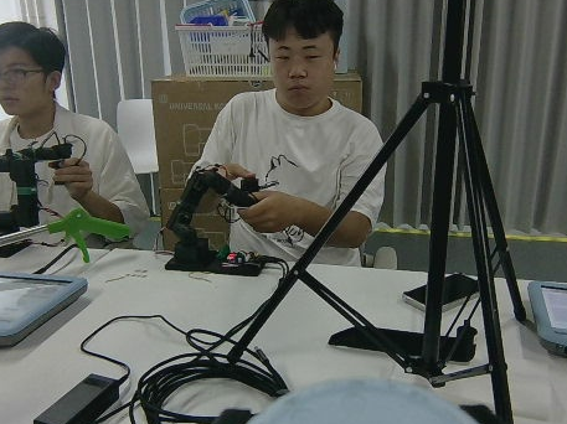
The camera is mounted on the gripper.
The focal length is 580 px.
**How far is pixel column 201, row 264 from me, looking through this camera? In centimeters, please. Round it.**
119 centimeters

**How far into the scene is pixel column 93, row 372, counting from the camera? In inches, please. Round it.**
33 inches

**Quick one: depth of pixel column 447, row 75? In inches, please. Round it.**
25 inches

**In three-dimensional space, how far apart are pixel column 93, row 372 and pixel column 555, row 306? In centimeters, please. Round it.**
73 centimeters

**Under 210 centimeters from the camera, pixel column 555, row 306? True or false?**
true

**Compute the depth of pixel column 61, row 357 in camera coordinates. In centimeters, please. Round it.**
89 centimeters

